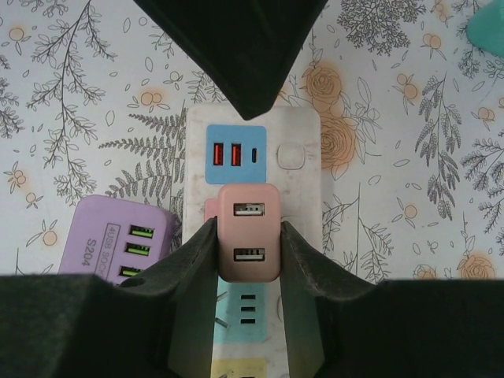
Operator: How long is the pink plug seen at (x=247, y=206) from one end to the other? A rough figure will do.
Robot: 39 mm
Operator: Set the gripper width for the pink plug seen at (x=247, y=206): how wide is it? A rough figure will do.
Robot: 25 mm
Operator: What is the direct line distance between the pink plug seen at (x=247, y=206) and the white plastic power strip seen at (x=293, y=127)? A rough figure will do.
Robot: 74 mm
